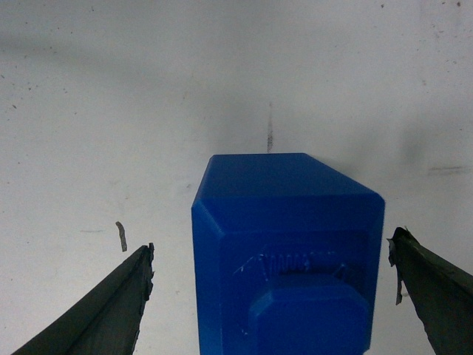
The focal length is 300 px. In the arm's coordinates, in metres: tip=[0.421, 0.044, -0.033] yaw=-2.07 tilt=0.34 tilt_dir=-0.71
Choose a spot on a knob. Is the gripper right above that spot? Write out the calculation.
Knob: at (310, 310)
Going straight down, the gripper lands at: (259, 247)
Offset right in the image ≈ 0.003 m
Offset up in the image ≈ 0.005 m, after correcting for the viewing angle (in raw pixels, the point is below the landing spot)
Image right, in the arm's axes = (cos(yaw), sin(yaw)) = (cos(-2.07), sin(-2.07)) = (-0.479, -0.878)
Image up, in the arm's axes = (-sin(yaw), cos(yaw)) = (0.878, -0.479)
Move = offset right × image right + offset up × image up = 0.003 × (-0.479, -0.878) + 0.005 × (0.878, -0.479) = (0.003, -0.005) m
Target = tip + move = (0.421, 0.044) + (0.003, -0.005) = (0.424, 0.039) m
Distance to move = √(0.003² + (-0.005)²) = 0.006 m
Lined up (within 0.02 m)? 0.006 < 0.02, so yes
